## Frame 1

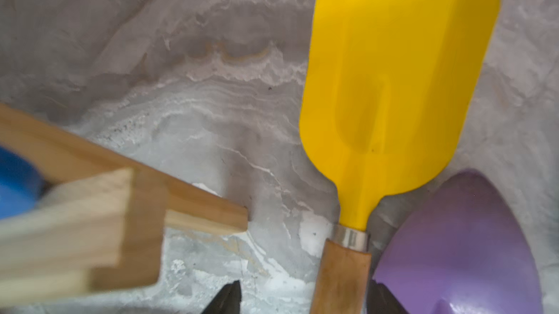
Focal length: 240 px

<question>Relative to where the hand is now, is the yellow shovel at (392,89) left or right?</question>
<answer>right</answer>
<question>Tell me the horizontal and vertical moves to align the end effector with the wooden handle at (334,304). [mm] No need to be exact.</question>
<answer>right 11 millimeters, down 9 millimeters</answer>
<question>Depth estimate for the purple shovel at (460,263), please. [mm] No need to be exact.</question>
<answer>101 millimeters</answer>
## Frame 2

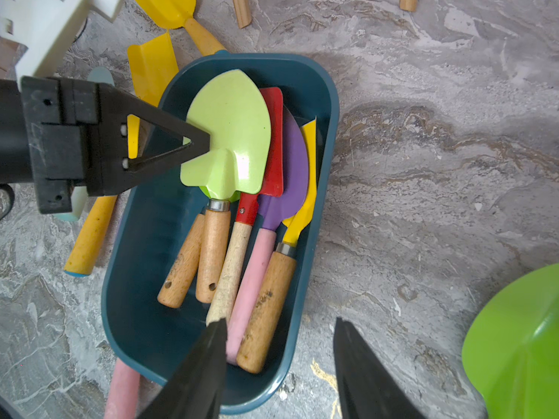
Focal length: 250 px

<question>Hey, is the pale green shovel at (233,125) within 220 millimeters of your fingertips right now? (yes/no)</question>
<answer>yes</answer>
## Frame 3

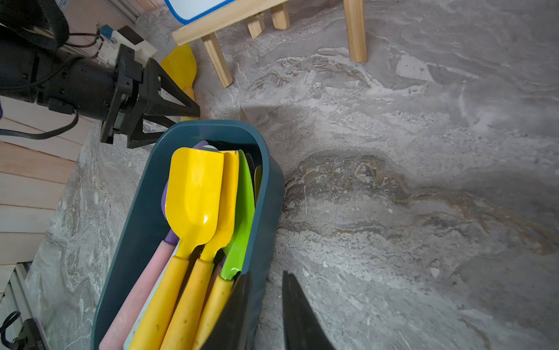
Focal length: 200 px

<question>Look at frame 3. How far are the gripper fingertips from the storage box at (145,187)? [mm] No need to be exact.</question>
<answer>198 millimeters</answer>
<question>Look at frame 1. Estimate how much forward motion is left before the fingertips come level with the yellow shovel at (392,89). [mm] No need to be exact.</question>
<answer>50 millimeters</answer>
